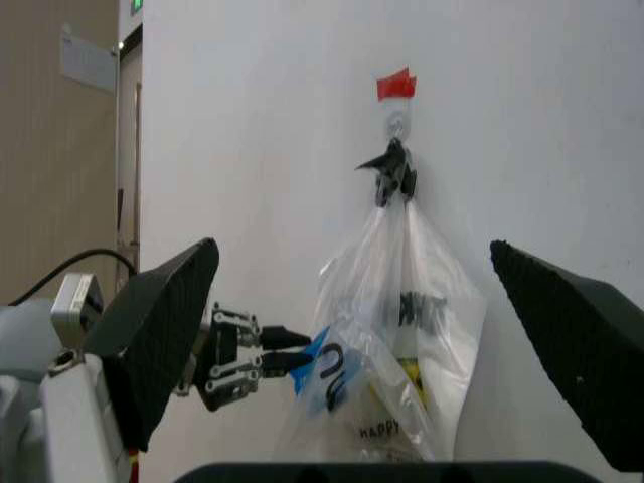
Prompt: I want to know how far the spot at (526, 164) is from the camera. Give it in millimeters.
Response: 379 mm or so.

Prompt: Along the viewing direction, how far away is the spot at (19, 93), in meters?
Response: That's 1.737 m.

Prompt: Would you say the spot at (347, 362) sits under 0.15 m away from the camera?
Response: No.

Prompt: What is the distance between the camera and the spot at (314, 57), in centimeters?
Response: It's 57.4 cm away.

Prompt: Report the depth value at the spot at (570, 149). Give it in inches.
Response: It's roughly 14.0 in from the lens.

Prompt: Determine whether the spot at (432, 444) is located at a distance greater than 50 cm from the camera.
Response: No.

